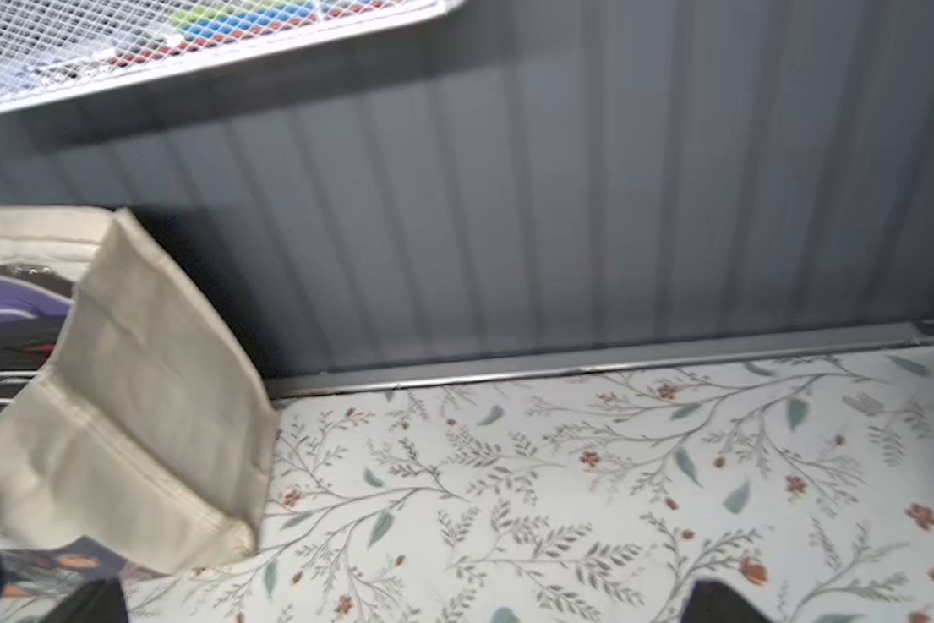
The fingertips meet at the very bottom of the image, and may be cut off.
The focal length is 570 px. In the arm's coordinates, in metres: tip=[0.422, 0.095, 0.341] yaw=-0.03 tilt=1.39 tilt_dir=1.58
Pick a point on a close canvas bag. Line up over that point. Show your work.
Close canvas bag: at (111, 476)
Going straight down, the gripper lands: below the picture
Error right in the picture ≈ -0.244 m
Error up in the picture ≈ 0.184 m
Picture right, in the arm's axes = (cos(yaw), sin(yaw)) = (cos(-0.03), sin(-0.03)) = (1.000, -0.030)
Picture up, in the arm's axes = (-sin(yaw), cos(yaw)) = (0.030, 1.000)
Move = error right * picture right + error up * picture up = -0.244 * (1.000, -0.030) + 0.184 * (0.030, 1.000) = (-0.238, 0.191) m
New position = tip + move = (0.422, 0.095) + (-0.238, 0.191) = (0.184, 0.286) m
Distance to move = sqrt((-0.238)^2 + 0.191^2) = 0.305 m
Lined up before moving (within 0.02 m)? 0.305 >= 0.02, so no
